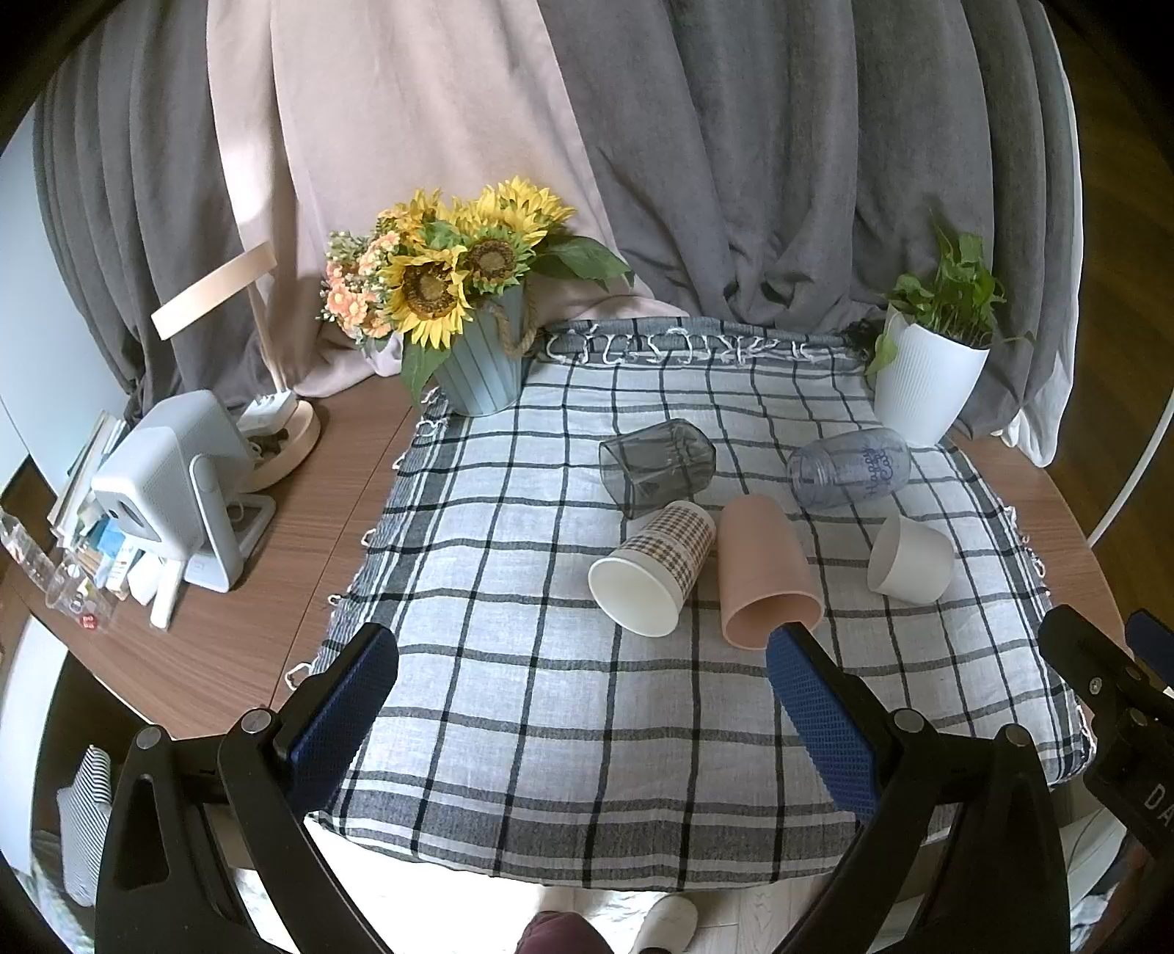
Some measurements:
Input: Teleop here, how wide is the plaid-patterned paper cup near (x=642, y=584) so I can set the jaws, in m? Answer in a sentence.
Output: The true width of the plaid-patterned paper cup near (x=642, y=584) is 0.060 m.
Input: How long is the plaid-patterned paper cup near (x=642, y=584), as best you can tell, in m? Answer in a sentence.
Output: Measured along its longest side, the plaid-patterned paper cup near (x=642, y=584) is about 0.105 m.
